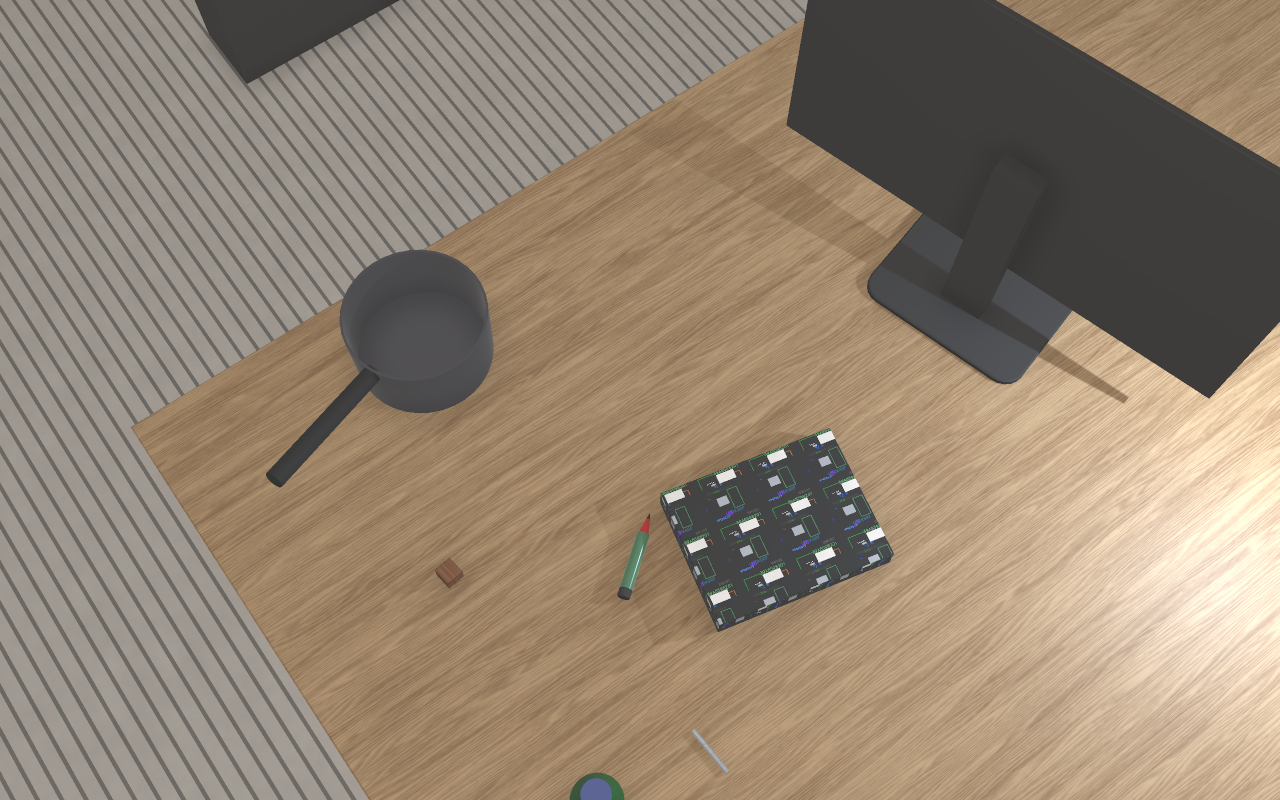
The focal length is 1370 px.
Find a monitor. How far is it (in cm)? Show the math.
Pixel: (1040, 189)
Edge pixels: (795, 73), (1257, 345)
Apparent size = sqrt((1257 - 795)**2 + (345 - 73)**2) = 536 px
Real size ~ 58.4 cm
Distance from the camera = focal length * real size / apparent size = 1370 * 58.4 / 536 = 149.3 cm
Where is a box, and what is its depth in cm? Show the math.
Pixel: (775, 529)
Edge pixels: (687, 563), (862, 492)
Apparent size = sqrt((862 - 687)**2 + (563 - 492)**2) = 189 px
Real size ~ 21.6 cm
Distance from the camera = focal length * real size / apparent size = 1370 * 21.6 / 189 = 156.6 cm
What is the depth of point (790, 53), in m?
1.849
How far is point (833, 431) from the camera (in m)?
1.618
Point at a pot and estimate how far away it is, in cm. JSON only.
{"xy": [406, 339], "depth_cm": 166.1}
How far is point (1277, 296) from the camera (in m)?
1.341
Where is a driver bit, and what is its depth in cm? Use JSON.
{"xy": [710, 751], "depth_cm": 145.8}
